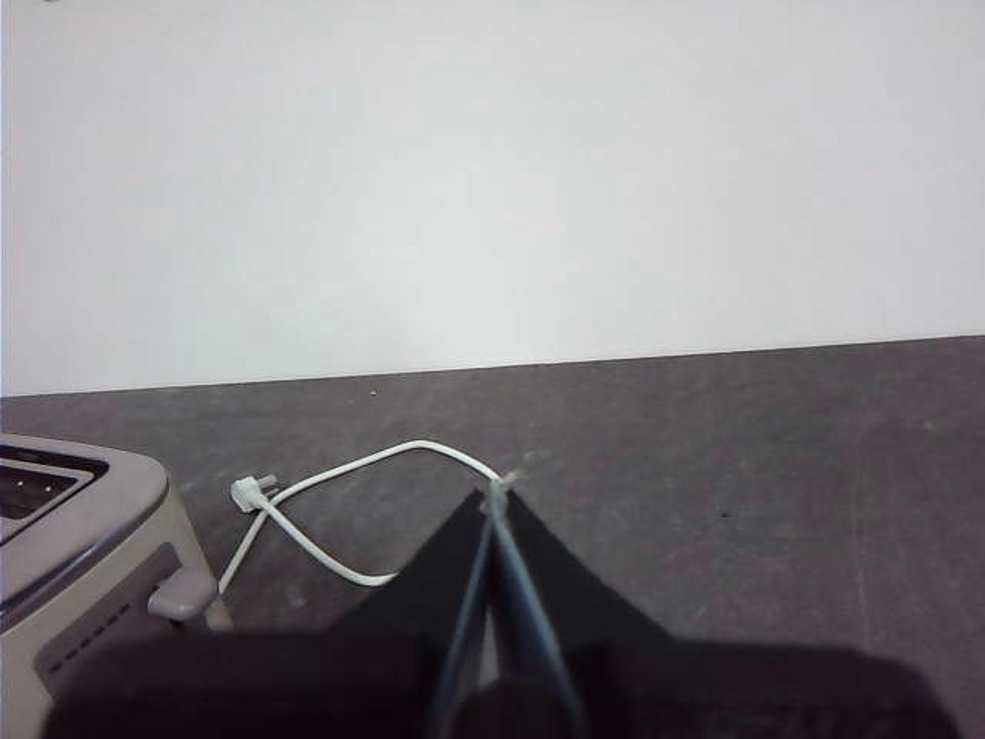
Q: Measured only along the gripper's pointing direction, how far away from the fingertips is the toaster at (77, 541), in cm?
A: Approx. 16.7 cm
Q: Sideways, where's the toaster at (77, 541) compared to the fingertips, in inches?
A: Left by 8.1 in
